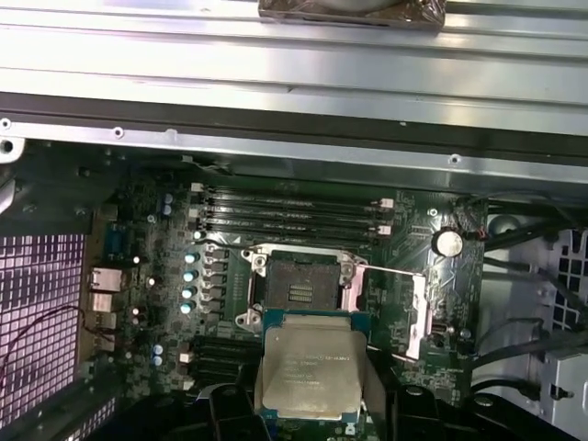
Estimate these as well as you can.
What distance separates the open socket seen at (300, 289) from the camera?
11.6 in.
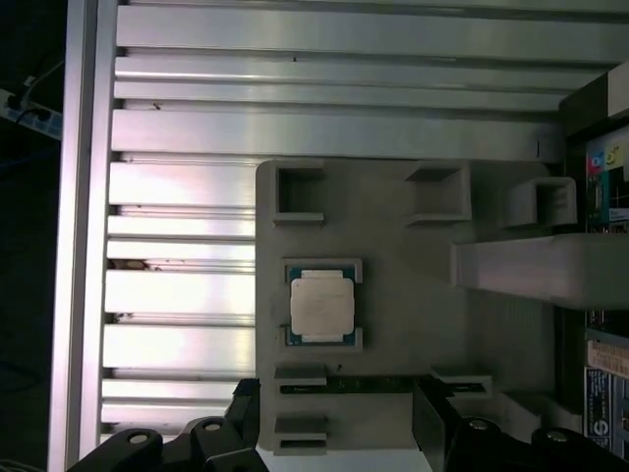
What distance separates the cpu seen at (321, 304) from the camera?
10.4 in.
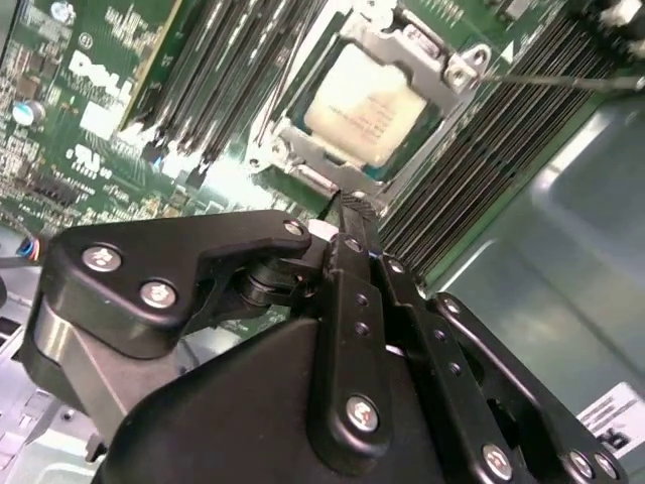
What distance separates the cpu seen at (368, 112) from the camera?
6.8 in.
